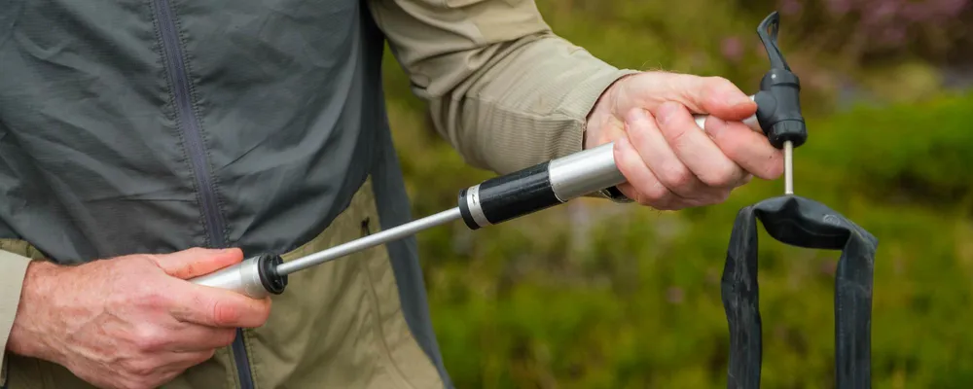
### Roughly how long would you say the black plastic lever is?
Approximately 6.6 cm.

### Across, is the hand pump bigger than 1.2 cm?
Yep.

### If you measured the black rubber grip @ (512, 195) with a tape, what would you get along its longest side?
Approximately 5.1 cm.

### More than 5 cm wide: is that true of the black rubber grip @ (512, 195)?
Nope.

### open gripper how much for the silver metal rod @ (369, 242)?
Approximately 0.6 cm.

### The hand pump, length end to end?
Approximately 33.2 cm.

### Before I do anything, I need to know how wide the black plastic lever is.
Approximately 2.3 cm.

